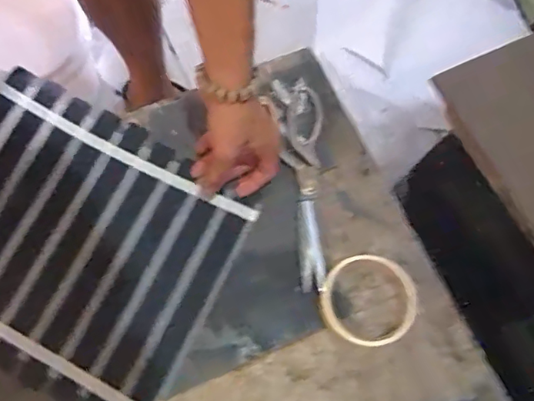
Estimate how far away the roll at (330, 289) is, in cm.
54.2
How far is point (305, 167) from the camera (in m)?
0.585
